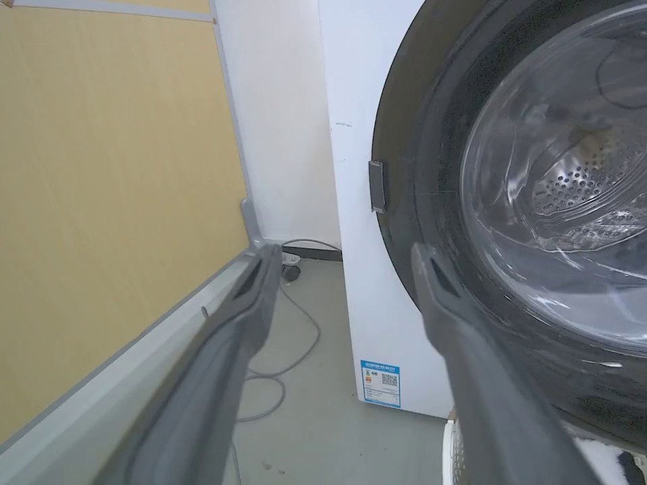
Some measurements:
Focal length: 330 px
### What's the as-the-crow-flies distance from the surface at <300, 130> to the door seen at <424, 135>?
71.7 cm

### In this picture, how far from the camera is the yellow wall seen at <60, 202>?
65.7 cm

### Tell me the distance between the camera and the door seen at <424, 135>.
34.5 cm

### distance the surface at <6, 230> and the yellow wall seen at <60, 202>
9.8 cm

